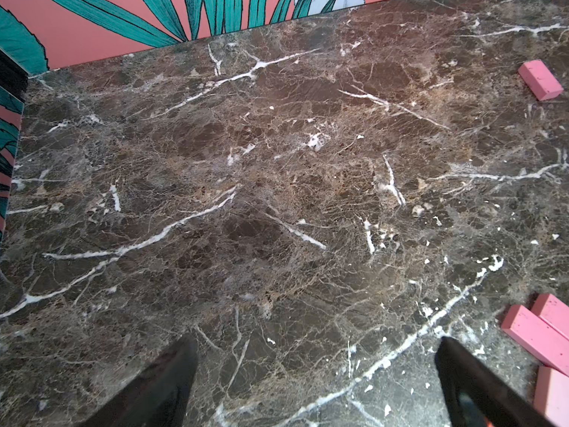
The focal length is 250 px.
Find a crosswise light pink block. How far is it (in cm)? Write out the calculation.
Position in the image: (535, 72)
Endpoints: (526, 62), (553, 97)
Span in pixels = √((553 − 526)² + (97 − 62)²) = 44 px
Actual span ≈ 6.5 cm
Distance = focal length × actual span ÷ span in pixels = 250 × 6.5 ÷ 44 = 36.9 cm
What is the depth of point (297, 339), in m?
0.261
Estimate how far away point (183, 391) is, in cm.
8.8
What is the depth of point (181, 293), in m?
0.278
